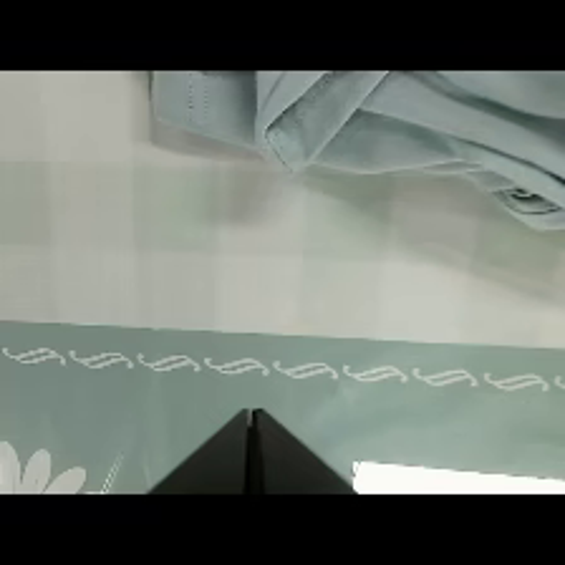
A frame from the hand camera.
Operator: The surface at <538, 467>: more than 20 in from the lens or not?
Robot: nope
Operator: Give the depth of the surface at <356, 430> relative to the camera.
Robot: 0.327 m
